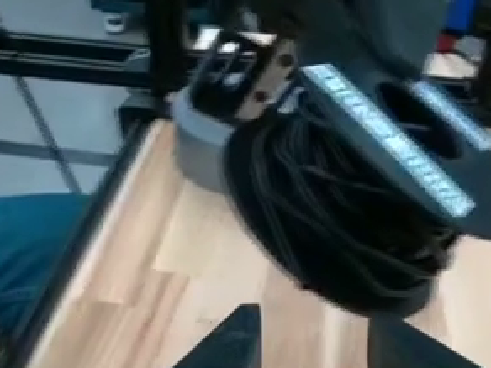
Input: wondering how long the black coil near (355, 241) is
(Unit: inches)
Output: 2.2 inches
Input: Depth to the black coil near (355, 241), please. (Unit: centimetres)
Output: 11.3 centimetres
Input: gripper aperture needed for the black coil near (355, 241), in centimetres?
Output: 2.8 centimetres
